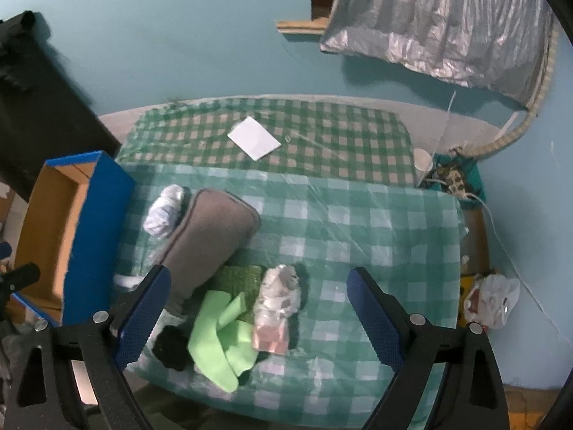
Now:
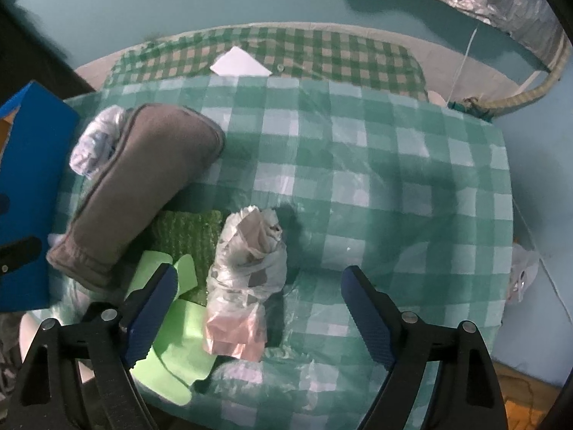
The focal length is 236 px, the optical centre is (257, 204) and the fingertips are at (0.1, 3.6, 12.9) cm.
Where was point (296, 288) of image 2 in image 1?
[305, 311]
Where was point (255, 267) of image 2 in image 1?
[285, 297]
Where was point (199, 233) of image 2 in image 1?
[247, 279]
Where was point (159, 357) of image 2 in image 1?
[224, 354]
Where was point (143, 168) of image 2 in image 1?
[209, 238]
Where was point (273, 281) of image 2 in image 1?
[293, 305]
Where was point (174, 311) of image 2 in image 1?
[232, 326]
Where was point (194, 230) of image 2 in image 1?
[243, 278]
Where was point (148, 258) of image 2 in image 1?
[211, 295]
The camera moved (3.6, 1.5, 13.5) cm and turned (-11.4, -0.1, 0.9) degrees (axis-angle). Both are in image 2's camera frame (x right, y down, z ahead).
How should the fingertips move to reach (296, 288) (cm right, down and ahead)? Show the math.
In image 1: (305, 311)
Lens distortion: too large to triangulate
Depth ≈ 18.6 cm
Right of the camera ≈ 3.2 cm
Down from the camera ≈ 6.9 cm
From the fingertips = (right, down, depth) - fingertips = (3.2, 6.9, 18.6) - (0.1, 3.6, 12.9) = (3.1, 3.3, 5.7) cm
Between the fingers? no
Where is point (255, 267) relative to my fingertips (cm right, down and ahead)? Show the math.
In image 1: (285, 297)
Lens distortion: small
Without the rotation = (285, 297) rotated by (11.4, 0.1, -0.9) degrees = (285, 246)
Parallax in x = 285 - 255 = 30 px
Pixels from centre = 285 - 257 = 28 px
Depth = (focal length × move right - pixels from centre × move ahead) / parallax = (236 × 3.6 - 28 × 13.5) / 30 = (849.6 - 378) / 30 = 471.6 / 30 = 15.7 cm
Right of the camera = (x - centre x) × depth / focal length = (255 - 257) × 15.7 / 236 = -0.1 cm
Down from the camera = (y - centre y) × depth / focal length = (267 - 204) × 15.7 / 236 = 4.2 cm
From the fingertips = (right, down, depth) - fingertips = (-0.1, 4.2, 15.7) - (0.1, 3.6, 12.9) = (-0.2, 0.6, 2.8) cm
Between the fingers? no
